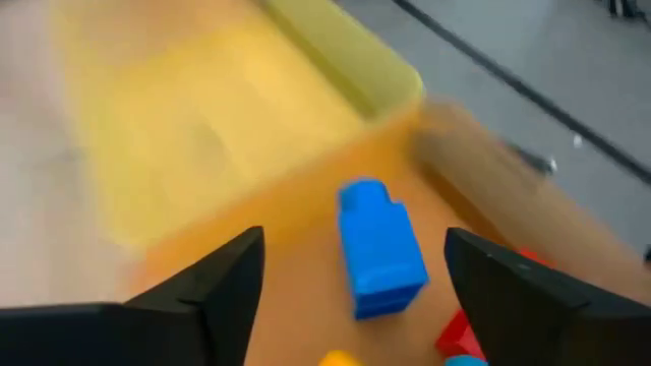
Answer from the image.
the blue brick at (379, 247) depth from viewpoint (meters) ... 0.138
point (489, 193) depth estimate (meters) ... 0.185
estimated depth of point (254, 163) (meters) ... 0.244
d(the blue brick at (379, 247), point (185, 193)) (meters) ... 0.158
